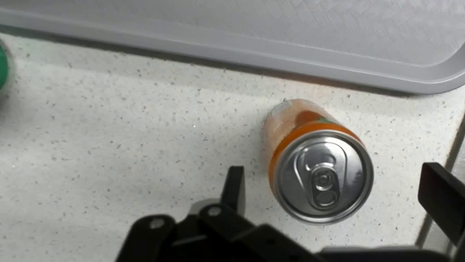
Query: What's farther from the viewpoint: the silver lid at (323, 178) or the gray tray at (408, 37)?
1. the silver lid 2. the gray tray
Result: 2
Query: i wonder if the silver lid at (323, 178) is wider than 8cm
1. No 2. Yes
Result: 1
